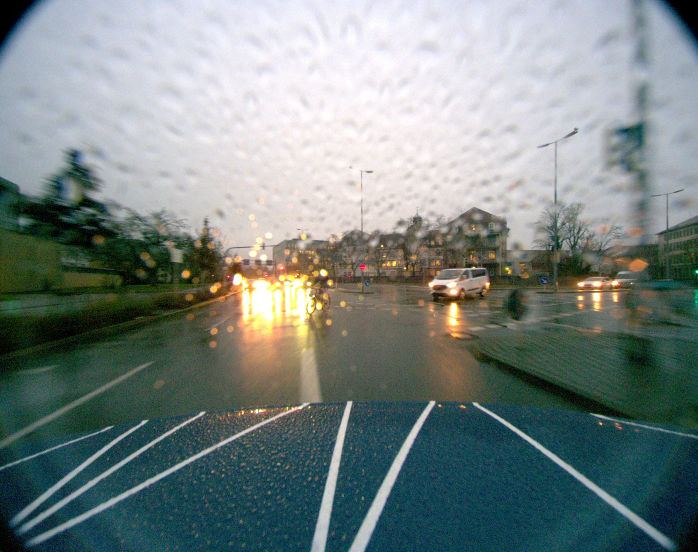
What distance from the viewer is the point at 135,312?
9.64m

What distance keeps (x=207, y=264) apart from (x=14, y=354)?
14811mm

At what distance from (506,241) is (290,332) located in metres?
76.7

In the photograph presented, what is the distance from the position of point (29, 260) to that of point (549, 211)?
96410 mm

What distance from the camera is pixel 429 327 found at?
26.2ft

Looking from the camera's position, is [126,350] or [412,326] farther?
[412,326]

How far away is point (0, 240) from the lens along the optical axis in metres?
21.2

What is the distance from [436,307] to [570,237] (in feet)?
235

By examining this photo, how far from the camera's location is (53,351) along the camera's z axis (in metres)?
5.98

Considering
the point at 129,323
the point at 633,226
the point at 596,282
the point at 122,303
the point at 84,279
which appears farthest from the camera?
the point at 84,279

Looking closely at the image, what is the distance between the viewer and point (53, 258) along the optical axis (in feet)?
92.2

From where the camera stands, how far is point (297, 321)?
9.65 m

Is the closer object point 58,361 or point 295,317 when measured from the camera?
point 58,361

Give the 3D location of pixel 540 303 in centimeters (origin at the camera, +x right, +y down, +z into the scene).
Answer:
(1514, 197, 1947)

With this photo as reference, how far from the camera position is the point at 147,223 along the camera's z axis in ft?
84.4

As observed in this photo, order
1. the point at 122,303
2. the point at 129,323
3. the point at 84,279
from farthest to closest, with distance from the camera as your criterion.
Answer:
1. the point at 84,279
2. the point at 122,303
3. the point at 129,323

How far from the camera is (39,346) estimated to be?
6.08 metres

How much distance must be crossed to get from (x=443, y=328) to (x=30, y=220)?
11.7 meters

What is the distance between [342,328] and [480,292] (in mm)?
12478

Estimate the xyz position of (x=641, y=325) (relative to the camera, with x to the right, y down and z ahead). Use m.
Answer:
(4.39, 0.70, 3.70)

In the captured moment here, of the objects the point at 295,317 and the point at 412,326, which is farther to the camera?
the point at 295,317

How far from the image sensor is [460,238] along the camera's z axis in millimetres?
62221

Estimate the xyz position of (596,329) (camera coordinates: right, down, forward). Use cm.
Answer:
(739, 151, 736)
